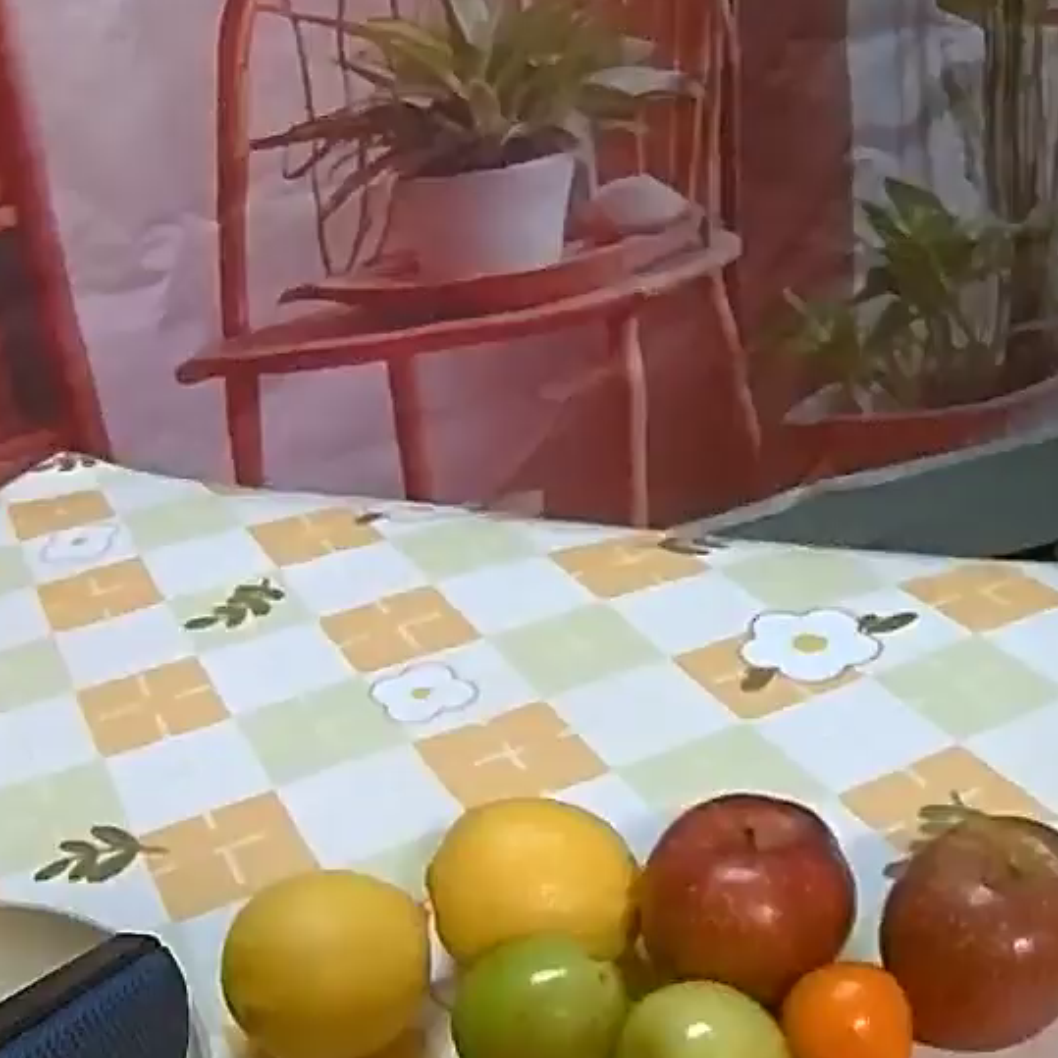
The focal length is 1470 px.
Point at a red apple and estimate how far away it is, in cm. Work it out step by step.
Location: (744, 888)
Opposite edges: (647, 864), (850, 926)
Apparent size = sqrt((850 - 647)**2 + (926 - 864)**2) = 212 px
Physical size ~ 5.9 cm
Depth = focal length * physical size / apparent size = 1470 * 5.9 / 212 = 40.9 cm
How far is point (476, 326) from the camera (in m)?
1.106
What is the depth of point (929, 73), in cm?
119.3
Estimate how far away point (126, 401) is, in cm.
99.7
